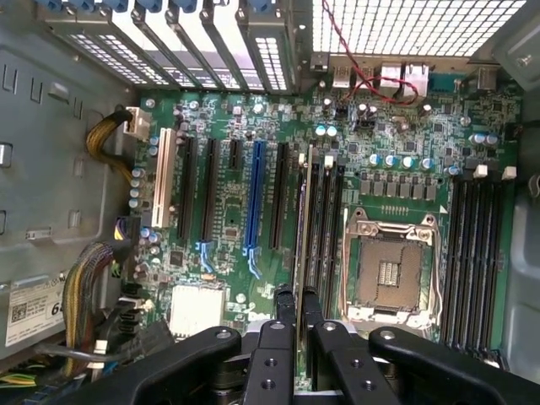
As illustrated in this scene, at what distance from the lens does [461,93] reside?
26.6cm

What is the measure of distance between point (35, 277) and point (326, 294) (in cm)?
21.0

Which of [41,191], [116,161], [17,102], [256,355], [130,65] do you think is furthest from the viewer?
[116,161]

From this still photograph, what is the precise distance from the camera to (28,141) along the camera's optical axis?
0.199 metres

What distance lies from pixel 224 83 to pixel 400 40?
136 mm

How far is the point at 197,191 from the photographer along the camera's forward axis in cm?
29.3

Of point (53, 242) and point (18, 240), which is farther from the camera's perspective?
point (53, 242)

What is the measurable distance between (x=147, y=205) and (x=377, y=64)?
0.225 m

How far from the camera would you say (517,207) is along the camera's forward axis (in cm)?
25.8

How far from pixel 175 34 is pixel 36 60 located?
0.085 m

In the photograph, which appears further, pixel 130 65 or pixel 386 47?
pixel 130 65

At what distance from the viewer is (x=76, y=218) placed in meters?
0.244

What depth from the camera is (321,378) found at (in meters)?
0.099

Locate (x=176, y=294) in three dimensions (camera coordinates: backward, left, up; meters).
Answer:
(-0.282, 0.079, -0.075)

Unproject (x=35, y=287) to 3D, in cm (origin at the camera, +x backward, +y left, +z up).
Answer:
(-21.5, 15.4, -5.3)

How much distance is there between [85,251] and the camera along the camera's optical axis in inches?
8.73

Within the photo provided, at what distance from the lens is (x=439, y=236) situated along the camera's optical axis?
0.265 metres

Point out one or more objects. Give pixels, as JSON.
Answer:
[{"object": "ram", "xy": [307, 221]}]
